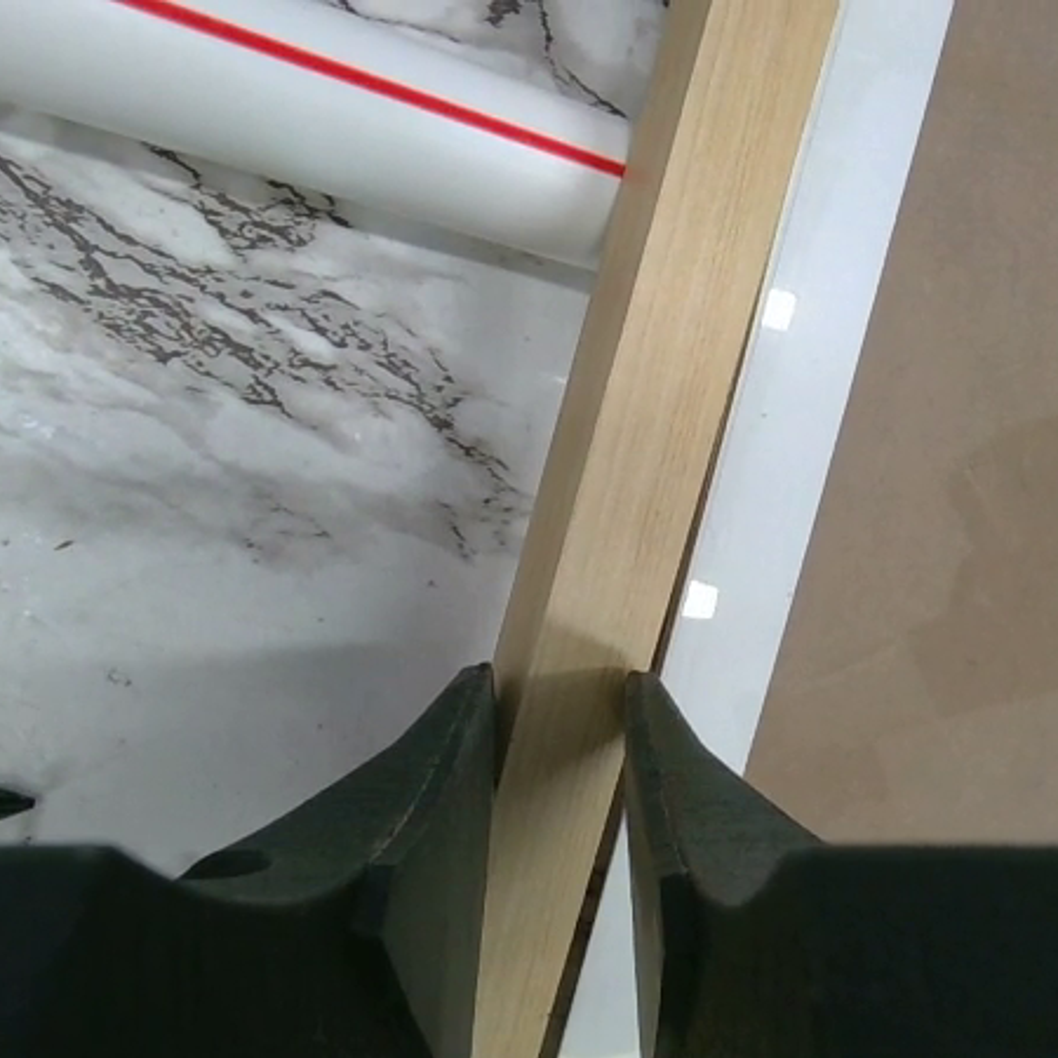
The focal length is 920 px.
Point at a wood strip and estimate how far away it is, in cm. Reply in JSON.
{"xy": [739, 59], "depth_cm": 13.4}
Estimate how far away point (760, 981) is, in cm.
4.4
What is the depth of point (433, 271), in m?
0.161
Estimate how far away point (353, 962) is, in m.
0.062
